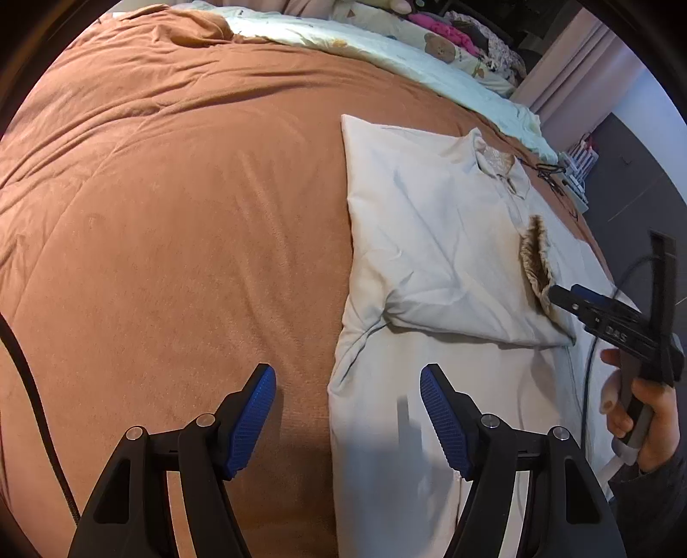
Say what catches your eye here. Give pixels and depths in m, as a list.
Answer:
- large pale grey jacket (434, 241): 0.199 m
- brown bed cover (180, 223): 0.145 m

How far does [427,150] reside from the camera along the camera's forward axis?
0.942 ft

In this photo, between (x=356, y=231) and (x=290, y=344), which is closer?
(x=290, y=344)

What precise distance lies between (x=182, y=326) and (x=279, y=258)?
71 mm

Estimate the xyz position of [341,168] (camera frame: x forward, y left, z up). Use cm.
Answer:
(22.0, 0.2, 11.6)

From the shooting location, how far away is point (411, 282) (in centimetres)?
16.1

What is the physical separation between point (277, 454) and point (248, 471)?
0.018 m

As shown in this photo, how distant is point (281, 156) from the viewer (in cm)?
20.2

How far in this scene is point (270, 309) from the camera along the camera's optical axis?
0.143 meters

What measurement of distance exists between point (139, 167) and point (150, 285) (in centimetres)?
11.7

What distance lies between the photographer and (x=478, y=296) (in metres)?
0.185

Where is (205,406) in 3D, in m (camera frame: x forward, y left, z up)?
(0.109, 0.068, -0.054)

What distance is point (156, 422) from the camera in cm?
9.6

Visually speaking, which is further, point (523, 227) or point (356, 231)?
point (523, 227)

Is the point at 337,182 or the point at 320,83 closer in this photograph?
the point at 337,182

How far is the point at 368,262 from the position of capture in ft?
0.529

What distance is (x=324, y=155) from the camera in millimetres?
221

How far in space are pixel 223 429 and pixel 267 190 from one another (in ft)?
0.539
